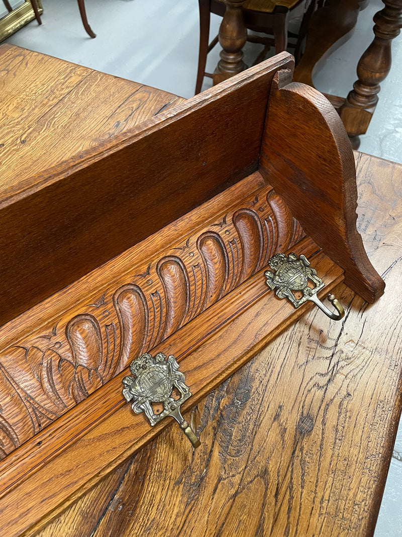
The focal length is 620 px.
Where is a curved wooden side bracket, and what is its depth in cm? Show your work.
Pixel: (317, 176)
Opposite edges: (277, 73), (369, 302)
Apparent span = √((369 - 277)² + (302 - 73)²) = 247 px
Actual span ≈ 29.4 cm
Distance = focal length · actual span / apparent span = 620 · 29.4 / 247 = 73.8 cm
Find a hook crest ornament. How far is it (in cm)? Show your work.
Pixel: (158, 390)
Opposite edges: (136, 359), (197, 447)
Apparent span = √((197 - 136)² + (447 - 359)²) = 107 px
Actual span ≈ 11.6 cm
Distance = focal length · actual span / apparent span = 620 · 11.6 / 107 = 67.2 cm
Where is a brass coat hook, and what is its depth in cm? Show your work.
Pixel: (298, 282)
Opposite edges: (270, 260), (342, 316)
Apparent span = √((342 - 270)² + (316 - 260)²) = 91 px
Actual span ≈ 11.2 cm
Distance = focal length · actual span / apparent span = 620 · 11.2 / 91 = 76.3 cm
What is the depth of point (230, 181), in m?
0.797
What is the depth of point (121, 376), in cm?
68.3
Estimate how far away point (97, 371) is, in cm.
67.7
